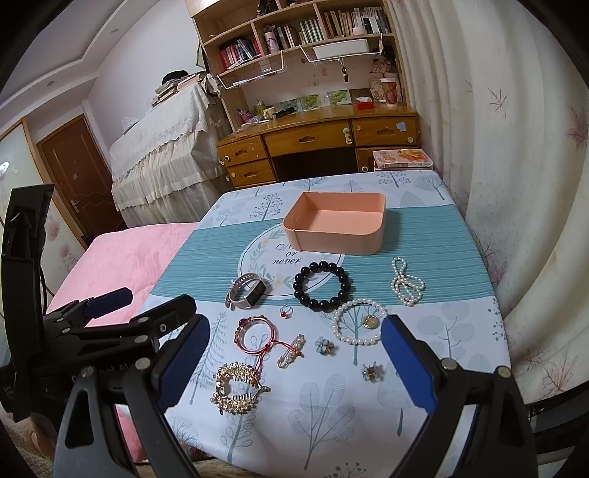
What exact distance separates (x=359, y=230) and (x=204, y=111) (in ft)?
4.643

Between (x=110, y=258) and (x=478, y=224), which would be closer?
(x=478, y=224)

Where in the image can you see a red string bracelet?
(256, 335)

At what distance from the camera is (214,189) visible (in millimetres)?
1449

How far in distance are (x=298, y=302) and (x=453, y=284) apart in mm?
237

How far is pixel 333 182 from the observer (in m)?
0.577

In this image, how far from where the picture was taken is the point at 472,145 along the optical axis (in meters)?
0.425

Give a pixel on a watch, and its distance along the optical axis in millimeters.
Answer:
(249,291), 344 millimeters

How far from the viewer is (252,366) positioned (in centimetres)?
27.2

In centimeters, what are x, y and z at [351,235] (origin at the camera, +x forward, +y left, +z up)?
(34.2, -8.7, 2.8)

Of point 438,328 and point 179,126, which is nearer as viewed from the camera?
point 438,328

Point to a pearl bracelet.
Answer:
[359, 325]

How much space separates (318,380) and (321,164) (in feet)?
4.645

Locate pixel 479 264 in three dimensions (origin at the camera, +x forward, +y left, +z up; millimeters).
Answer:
(272, -295, -18)

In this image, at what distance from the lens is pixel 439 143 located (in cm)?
74.1

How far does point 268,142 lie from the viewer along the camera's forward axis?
1.181 meters

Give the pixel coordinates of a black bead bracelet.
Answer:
(322, 283)

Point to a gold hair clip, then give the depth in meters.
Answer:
(236, 388), 0.250 meters

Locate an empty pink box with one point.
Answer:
(337, 228)

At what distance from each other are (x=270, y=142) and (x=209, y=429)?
1.300 metres

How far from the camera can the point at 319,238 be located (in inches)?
14.76

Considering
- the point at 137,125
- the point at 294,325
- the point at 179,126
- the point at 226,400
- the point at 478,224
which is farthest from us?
the point at 137,125

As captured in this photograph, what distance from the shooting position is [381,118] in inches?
35.66
